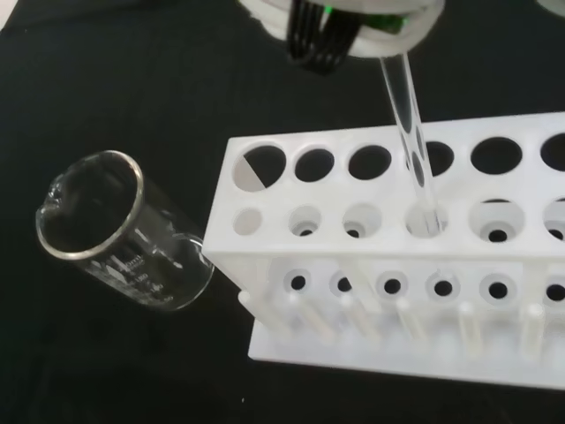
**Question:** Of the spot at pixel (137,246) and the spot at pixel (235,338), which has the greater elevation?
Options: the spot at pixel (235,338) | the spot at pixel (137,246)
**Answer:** the spot at pixel (137,246)

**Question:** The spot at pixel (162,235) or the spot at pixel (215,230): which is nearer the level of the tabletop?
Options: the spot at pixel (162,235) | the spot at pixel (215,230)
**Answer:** the spot at pixel (162,235)

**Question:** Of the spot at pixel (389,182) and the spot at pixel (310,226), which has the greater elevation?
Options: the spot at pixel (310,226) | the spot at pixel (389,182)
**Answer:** the spot at pixel (389,182)

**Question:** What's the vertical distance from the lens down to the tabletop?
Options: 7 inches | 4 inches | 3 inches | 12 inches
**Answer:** 12 inches

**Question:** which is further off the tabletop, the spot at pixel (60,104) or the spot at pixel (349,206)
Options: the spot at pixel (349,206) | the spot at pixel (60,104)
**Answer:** the spot at pixel (349,206)

